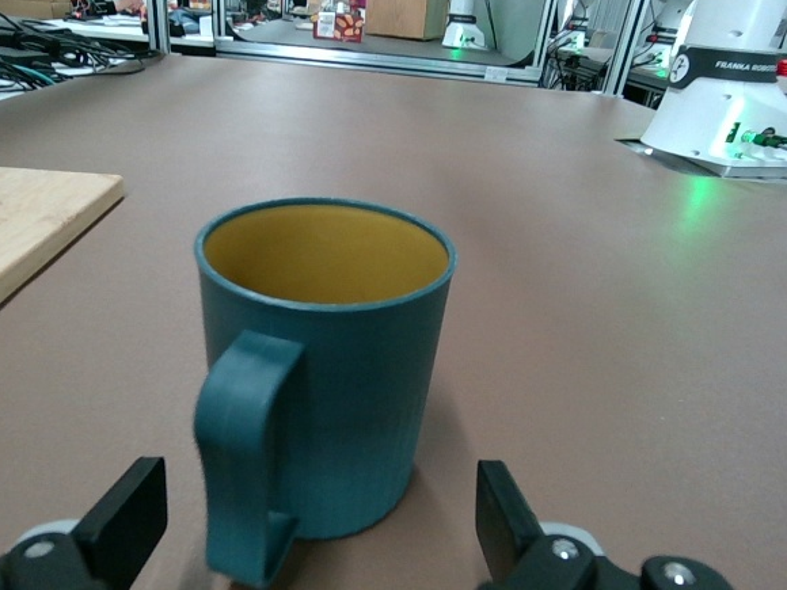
Suppose the image is a map with north at the top. Is the cup at pixel [323, 290] north of the handle at pixel [251, 536]?
Yes

To protect a centred gripper from the cutting board at pixel [19, 216], on which side should a bumper pad go, right or left?
Left

Should the operator aim the camera further right or left to frame the handle at pixel [251, 536] in the middle?
Left

If pixels are streamed from the bottom row upward, does the cup at pixel [323, 290] arrive before the handle at pixel [251, 536]?
No

